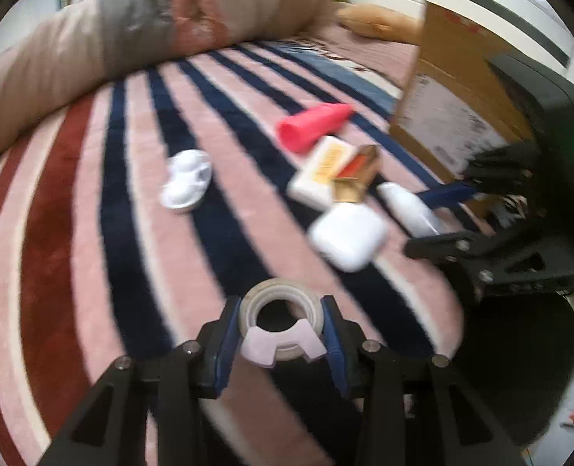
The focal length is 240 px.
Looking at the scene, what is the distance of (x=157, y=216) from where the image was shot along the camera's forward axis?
0.163m

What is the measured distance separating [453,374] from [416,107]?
25.5cm

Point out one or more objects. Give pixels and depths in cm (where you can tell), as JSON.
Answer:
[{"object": "white tape roll", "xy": [281, 317], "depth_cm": 13.4}, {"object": "white headboard", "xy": [515, 8]}]

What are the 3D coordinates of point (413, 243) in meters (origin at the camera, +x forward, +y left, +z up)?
(0.159, -0.094, -0.007)

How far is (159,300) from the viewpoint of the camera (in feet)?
0.427

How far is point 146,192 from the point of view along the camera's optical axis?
0.175 metres

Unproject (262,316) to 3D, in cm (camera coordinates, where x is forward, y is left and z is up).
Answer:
(13.5, 1.4, -4.9)

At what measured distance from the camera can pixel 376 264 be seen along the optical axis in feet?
0.530

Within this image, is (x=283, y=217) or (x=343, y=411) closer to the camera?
(x=343, y=411)

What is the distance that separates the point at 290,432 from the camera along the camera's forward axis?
9.9 centimetres

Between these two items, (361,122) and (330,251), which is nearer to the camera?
(330,251)

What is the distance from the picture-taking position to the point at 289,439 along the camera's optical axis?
3.80 inches

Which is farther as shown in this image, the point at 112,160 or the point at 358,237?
the point at 112,160

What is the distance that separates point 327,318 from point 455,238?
0.101m

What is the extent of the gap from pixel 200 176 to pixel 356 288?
14.8 cm

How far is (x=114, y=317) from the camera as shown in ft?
0.388

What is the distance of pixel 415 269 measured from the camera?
162 mm

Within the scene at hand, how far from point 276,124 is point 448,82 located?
0.192 m
